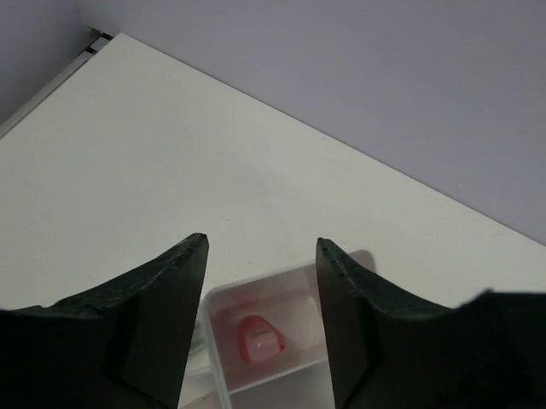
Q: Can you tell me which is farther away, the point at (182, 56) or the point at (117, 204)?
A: the point at (182, 56)
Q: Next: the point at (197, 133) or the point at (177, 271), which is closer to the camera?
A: the point at (177, 271)
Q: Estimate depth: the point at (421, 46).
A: about 0.243 m
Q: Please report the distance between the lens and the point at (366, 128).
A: about 0.339 m
